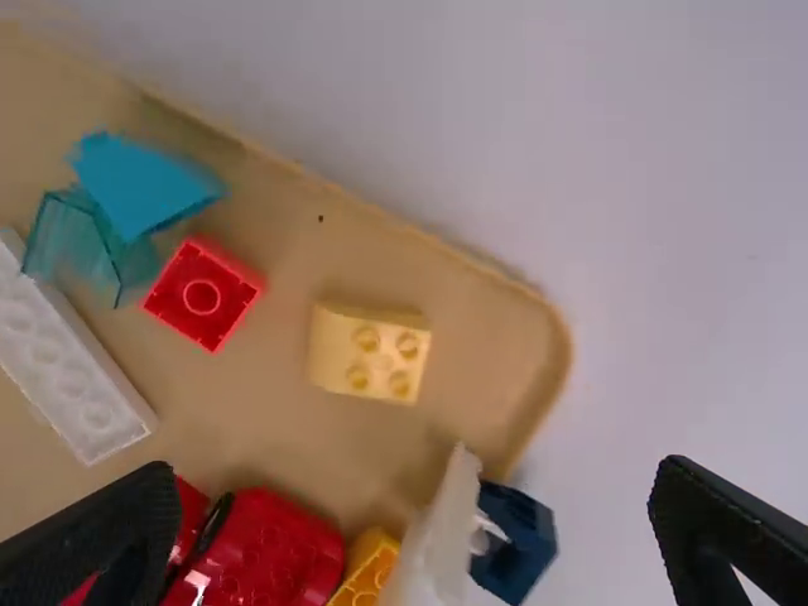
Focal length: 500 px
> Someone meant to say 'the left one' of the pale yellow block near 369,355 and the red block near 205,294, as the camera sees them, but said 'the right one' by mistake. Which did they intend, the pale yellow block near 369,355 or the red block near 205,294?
the red block
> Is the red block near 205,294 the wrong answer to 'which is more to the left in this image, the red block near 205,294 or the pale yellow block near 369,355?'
no
